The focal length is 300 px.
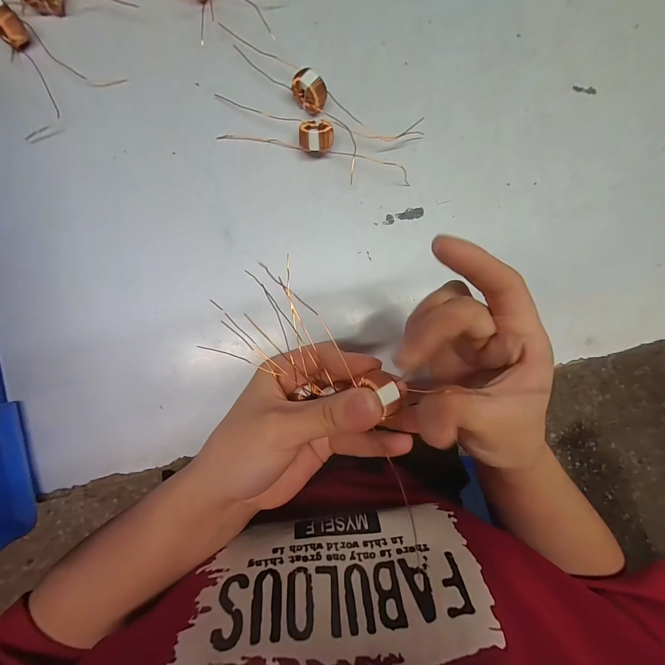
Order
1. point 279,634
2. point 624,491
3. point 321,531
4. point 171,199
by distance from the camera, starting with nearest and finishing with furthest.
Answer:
1. point 279,634
2. point 321,531
3. point 171,199
4. point 624,491

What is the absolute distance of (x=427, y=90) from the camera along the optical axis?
0.792 feet

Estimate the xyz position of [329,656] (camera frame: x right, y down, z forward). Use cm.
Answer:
(-0.2, 16.1, 15.2)

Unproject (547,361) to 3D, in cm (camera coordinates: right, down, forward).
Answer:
(10.9, 1.5, 15.5)

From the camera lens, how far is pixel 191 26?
220 mm

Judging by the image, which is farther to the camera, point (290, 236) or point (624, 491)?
point (624, 491)

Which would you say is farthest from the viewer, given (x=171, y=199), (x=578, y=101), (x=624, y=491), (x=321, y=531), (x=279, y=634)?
(x=624, y=491)

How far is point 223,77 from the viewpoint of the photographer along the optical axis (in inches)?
8.82

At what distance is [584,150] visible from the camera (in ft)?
0.842

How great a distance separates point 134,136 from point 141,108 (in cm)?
2.1

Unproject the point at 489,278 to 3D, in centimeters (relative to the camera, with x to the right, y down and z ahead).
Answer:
(7.3, -2.5, 14.1)

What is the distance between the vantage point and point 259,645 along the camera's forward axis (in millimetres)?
149

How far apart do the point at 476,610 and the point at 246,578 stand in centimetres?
12.6

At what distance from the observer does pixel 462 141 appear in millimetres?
244

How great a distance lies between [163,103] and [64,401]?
230 millimetres

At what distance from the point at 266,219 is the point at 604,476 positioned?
144.8cm

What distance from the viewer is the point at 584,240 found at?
0.844 feet

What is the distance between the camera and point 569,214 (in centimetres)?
25.8

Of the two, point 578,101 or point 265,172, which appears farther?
point 578,101

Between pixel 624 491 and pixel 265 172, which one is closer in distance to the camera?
pixel 265 172

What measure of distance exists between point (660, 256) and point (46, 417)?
19.86 inches

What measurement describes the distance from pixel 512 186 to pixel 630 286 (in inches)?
5.25

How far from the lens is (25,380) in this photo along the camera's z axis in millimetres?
215
